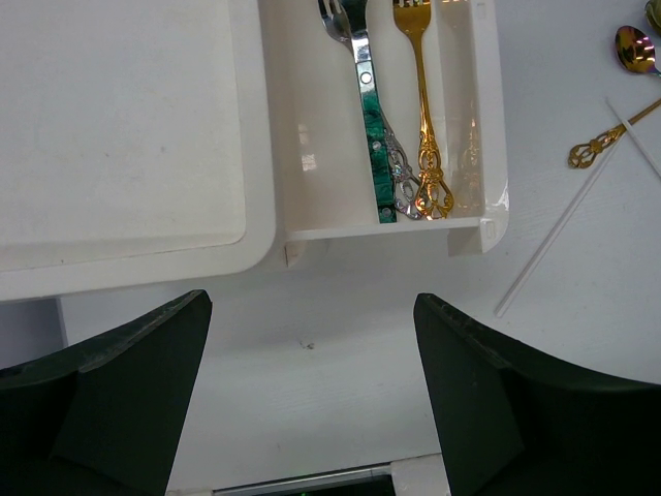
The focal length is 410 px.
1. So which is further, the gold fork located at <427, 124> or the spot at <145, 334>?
the gold fork located at <427, 124>
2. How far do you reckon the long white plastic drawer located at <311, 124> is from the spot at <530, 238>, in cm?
27.7 centimeters
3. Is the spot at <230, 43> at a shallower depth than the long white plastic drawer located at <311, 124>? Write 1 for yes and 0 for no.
1
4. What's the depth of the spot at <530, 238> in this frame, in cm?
42.6 centimeters
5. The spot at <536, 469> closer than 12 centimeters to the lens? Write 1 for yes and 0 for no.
1
